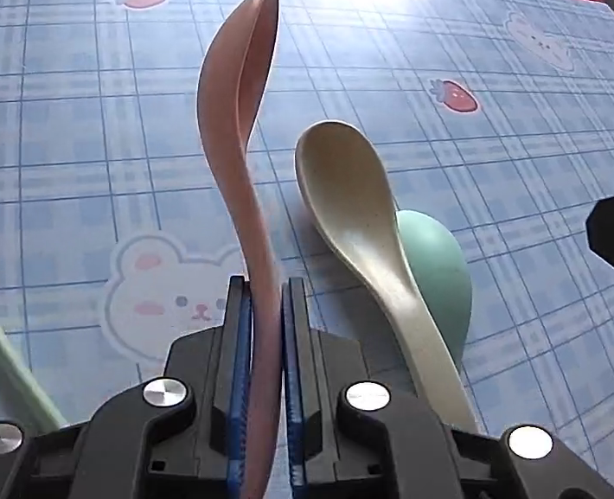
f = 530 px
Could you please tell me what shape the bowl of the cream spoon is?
The bowl of the cream spoon is oval.

In the actual world, the point at column 437, row 271 is how far from the pink spoon at column 239, row 133? Roughly is fine. Write numbers in words.
one hundred nine millimetres

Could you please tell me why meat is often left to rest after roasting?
Resting lets the juices settle back through the meat, so it stays moist when it is cut.

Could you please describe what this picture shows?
A robotic gripper is holding a spoon upright above a patterned tablecloth, with other utensils lying nearby.

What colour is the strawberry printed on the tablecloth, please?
Red

